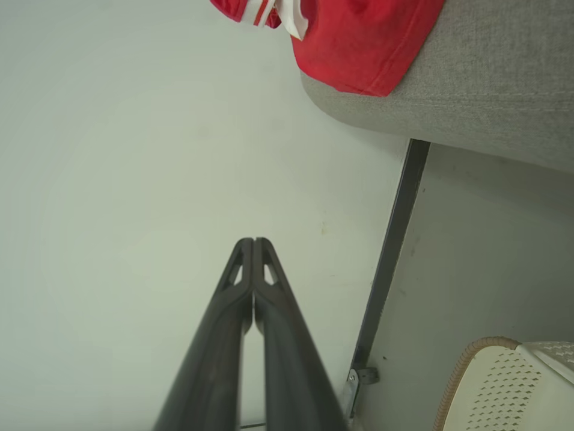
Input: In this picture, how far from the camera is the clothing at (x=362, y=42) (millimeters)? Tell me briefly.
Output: Somewhere near 192 mm.
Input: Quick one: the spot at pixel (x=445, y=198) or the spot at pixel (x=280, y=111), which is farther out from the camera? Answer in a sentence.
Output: The spot at pixel (x=445, y=198), it's more distant.
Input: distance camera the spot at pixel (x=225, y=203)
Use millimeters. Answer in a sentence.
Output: It's 585 mm away.
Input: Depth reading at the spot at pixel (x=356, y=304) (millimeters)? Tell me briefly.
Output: Roughly 779 mm.
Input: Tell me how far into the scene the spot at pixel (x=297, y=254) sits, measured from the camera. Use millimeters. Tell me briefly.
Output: Maybe 674 mm.
